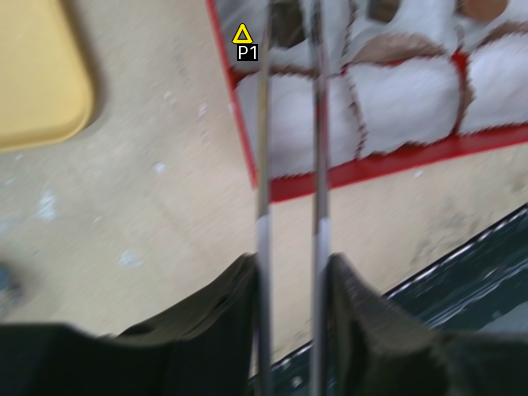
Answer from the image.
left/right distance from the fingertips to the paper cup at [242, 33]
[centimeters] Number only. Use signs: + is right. -3.7
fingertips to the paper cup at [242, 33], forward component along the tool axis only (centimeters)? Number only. 15.0
